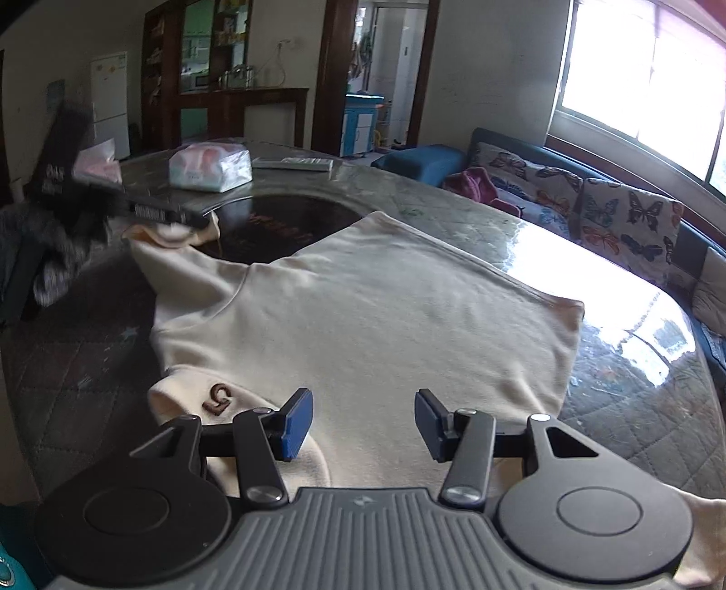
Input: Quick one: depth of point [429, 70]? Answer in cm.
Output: 166.6 cm
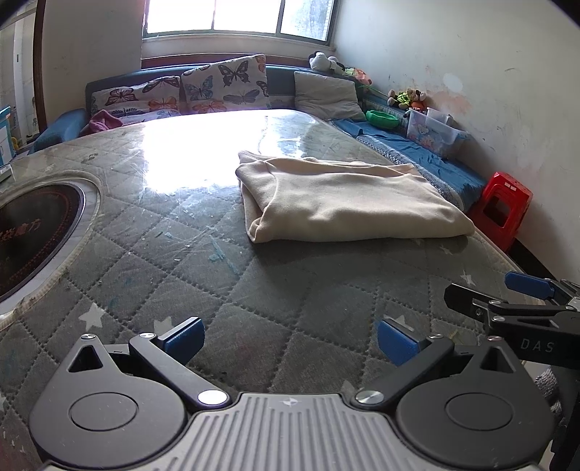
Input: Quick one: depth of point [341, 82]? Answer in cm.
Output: 189.7 cm
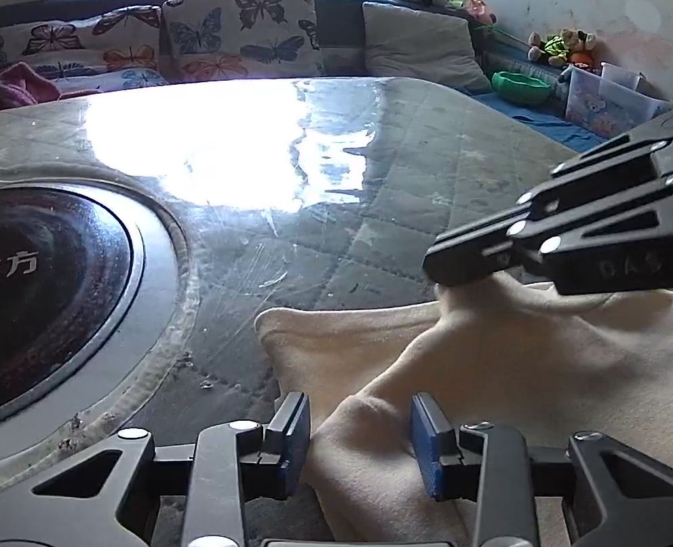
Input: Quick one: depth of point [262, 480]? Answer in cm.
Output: 9.6 cm
